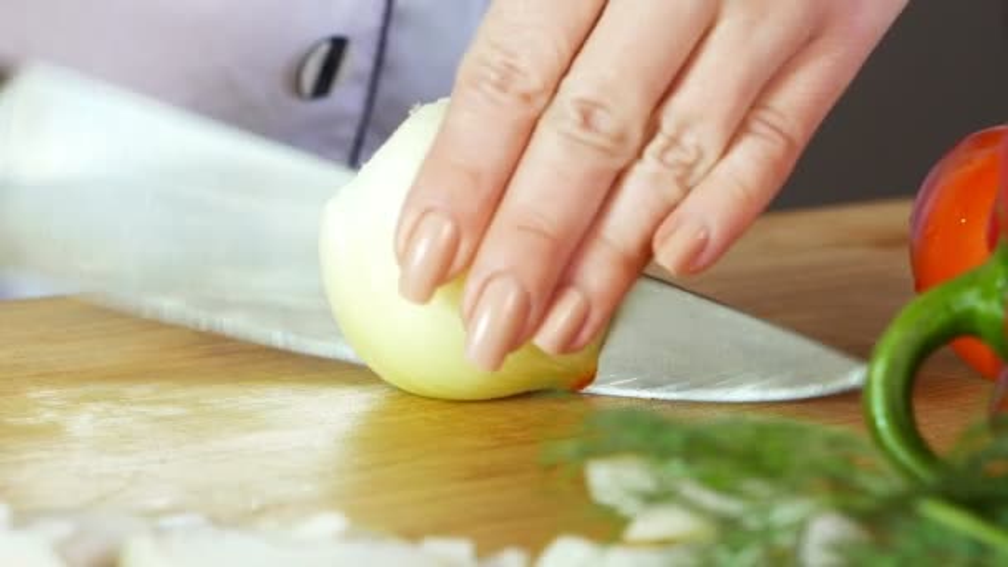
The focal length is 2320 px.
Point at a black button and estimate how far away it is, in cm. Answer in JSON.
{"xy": [322, 68], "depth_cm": 57.8}
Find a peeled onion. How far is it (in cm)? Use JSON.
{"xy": [397, 319], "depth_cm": 44.0}
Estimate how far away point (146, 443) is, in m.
0.421
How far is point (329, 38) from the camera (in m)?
0.566
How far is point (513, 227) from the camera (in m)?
0.423
